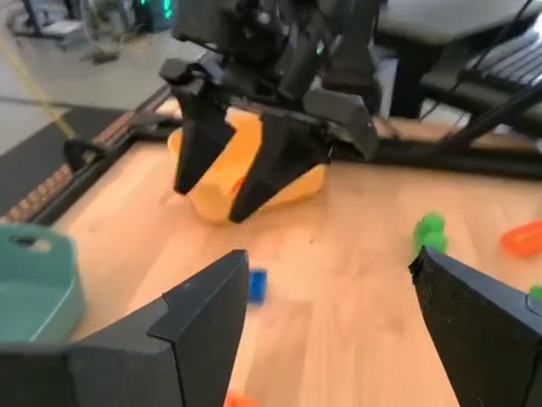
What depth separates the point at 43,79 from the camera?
3208mm

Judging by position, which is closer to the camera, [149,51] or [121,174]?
[121,174]

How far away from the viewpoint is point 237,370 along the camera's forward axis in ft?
1.073

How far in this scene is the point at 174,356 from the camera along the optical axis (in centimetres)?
6.1

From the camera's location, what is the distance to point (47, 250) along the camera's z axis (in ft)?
1.211

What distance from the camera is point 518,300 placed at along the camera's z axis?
67 mm

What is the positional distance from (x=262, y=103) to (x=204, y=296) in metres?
0.197

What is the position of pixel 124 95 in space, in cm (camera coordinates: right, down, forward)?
(-113.3, -84.1, 293.9)

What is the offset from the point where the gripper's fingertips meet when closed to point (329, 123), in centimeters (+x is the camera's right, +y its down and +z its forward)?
(1.5, -6.6, 10.0)

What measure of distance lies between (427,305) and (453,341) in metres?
0.014

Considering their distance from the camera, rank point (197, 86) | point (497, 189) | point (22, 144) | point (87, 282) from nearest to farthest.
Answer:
point (197, 86), point (87, 282), point (497, 189), point (22, 144)

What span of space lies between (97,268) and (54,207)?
12.3 centimetres

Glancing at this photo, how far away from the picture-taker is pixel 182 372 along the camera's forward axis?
0.210 ft

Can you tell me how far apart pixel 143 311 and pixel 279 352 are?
11.59 inches

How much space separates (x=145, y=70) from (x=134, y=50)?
696mm

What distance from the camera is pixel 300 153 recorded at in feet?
0.813

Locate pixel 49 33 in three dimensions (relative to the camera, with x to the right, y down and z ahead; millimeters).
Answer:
(-2263, -1741, 3907)

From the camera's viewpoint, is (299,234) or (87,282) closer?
(87,282)

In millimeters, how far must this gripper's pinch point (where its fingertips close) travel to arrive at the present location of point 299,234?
357

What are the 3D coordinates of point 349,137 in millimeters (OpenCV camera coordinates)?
(46, -38, 209)

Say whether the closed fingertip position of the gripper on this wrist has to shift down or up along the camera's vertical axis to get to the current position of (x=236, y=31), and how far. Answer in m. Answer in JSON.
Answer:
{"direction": "up", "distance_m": 0.118}

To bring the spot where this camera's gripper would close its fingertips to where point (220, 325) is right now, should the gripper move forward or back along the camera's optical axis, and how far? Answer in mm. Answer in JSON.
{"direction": "back", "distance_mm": 26}

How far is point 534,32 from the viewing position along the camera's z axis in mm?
865

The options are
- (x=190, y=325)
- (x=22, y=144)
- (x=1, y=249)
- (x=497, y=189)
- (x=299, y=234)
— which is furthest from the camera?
(x=22, y=144)

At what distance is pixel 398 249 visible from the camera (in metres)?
0.439

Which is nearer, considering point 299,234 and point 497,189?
point 299,234
